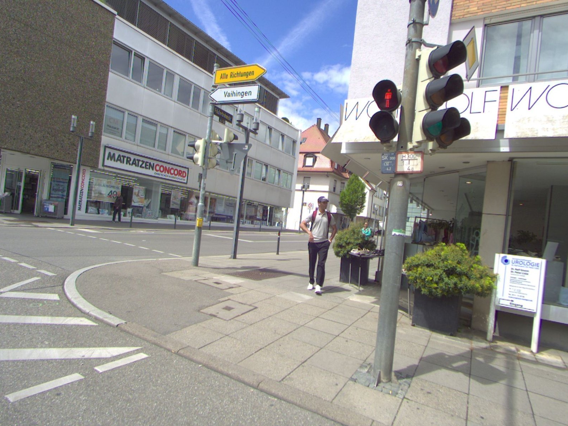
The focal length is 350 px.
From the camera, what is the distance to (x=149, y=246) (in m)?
11.5

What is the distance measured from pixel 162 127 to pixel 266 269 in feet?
54.0

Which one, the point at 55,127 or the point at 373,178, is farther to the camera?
the point at 55,127

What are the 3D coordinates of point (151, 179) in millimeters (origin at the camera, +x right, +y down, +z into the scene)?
(-8247, -2009, 21634)

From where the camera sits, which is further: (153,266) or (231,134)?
(231,134)

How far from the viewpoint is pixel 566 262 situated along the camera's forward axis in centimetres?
661

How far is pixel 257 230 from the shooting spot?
2920 cm

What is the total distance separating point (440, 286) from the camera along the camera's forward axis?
488cm

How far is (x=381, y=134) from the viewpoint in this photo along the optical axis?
3.45 meters

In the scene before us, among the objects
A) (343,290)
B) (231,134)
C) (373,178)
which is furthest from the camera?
(373,178)

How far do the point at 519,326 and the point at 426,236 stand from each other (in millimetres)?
3235

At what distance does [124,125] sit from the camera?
19.9 metres

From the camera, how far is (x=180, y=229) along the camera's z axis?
69.5 ft

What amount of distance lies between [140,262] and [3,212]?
13990 millimetres

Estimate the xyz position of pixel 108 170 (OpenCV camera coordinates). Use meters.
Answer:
(-9.71, -2.24, 19.21)

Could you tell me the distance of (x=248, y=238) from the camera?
20.5m

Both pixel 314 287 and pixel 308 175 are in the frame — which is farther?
pixel 308 175

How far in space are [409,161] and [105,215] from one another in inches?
777

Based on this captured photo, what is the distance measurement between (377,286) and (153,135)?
717 inches

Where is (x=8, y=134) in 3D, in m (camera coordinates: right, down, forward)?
(-11.83, -3.25, 14.89)

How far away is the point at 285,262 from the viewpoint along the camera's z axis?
36.3 feet

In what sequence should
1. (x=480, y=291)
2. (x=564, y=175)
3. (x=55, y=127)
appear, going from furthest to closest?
(x=55, y=127) > (x=564, y=175) > (x=480, y=291)

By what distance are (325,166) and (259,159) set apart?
16.6m
